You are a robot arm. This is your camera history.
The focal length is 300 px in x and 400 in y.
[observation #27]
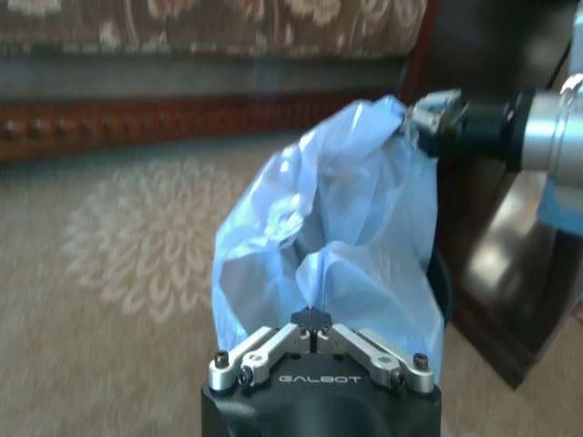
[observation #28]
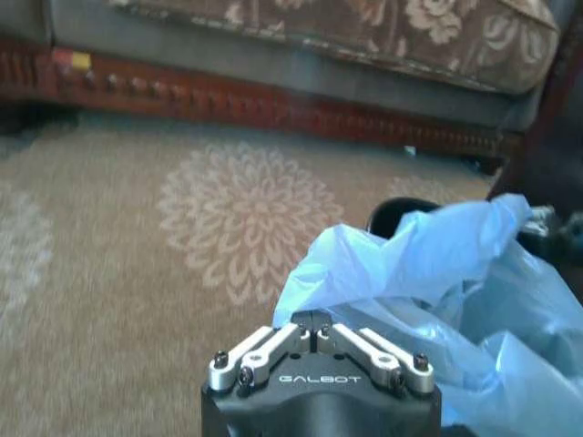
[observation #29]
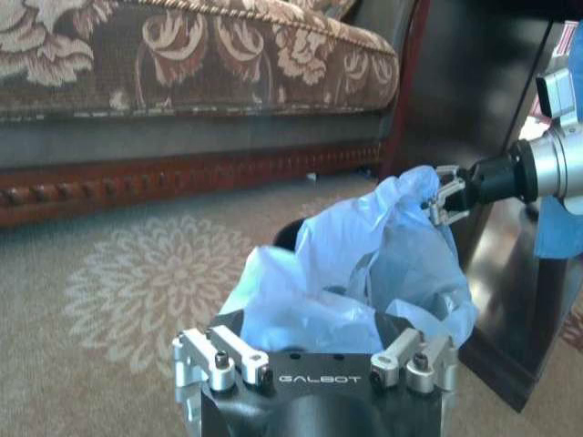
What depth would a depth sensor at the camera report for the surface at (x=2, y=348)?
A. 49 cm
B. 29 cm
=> A
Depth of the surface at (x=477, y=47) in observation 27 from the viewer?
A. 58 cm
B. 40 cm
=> A
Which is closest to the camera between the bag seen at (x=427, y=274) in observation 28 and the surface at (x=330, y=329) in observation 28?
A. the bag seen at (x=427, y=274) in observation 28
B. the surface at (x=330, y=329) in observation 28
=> B
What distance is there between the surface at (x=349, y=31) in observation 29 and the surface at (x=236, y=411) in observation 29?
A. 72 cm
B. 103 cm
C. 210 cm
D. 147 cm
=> B
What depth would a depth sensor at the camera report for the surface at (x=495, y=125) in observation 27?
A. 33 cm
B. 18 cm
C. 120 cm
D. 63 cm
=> A
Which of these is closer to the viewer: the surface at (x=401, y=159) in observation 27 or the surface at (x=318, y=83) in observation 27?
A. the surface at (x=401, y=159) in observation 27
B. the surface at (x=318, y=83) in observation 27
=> A
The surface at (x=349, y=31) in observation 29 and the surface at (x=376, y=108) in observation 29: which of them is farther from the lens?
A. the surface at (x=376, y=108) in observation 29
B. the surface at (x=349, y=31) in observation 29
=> A
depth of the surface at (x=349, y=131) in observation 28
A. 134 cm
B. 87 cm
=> B
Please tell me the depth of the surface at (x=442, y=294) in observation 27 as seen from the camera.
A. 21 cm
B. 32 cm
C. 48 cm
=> B
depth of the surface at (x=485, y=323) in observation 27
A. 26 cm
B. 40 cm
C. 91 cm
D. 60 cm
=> D
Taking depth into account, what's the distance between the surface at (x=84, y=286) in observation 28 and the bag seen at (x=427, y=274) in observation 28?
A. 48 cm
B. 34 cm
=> A
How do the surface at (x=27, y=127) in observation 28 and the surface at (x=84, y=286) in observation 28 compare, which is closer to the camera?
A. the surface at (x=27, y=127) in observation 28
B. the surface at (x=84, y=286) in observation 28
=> B
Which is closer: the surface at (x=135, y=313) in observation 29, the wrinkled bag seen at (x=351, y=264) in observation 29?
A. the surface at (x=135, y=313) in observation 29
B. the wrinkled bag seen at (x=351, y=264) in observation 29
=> B
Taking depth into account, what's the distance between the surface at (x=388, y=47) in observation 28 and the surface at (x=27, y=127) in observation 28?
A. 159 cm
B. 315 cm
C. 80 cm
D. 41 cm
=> C
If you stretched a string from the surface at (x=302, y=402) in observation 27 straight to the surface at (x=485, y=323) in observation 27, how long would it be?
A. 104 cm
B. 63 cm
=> B
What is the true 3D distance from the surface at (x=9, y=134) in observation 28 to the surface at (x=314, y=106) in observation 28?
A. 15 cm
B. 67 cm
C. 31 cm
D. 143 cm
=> B
